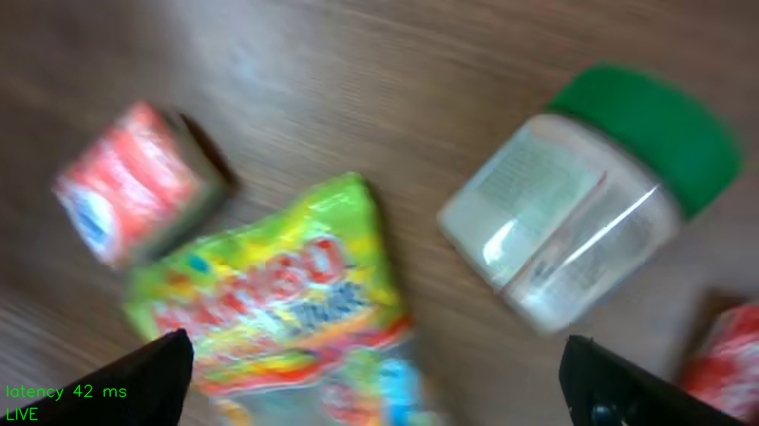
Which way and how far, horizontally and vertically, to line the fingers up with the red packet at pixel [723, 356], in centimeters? right 15.6; down 6.0
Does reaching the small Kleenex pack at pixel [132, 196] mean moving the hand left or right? left
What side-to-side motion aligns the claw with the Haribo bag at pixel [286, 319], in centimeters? left 4.3
